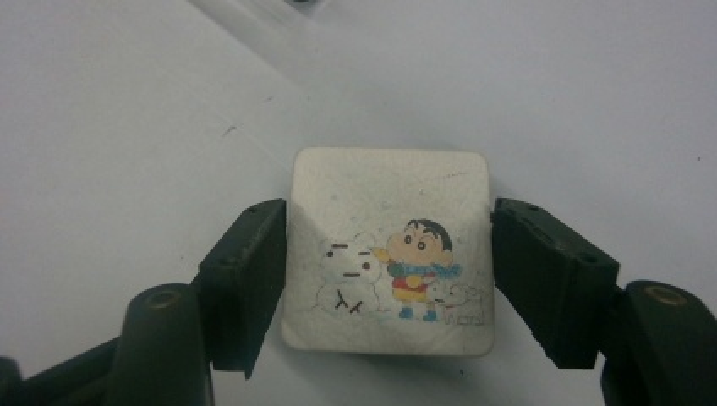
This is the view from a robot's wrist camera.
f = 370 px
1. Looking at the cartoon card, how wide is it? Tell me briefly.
2.0 inches wide.
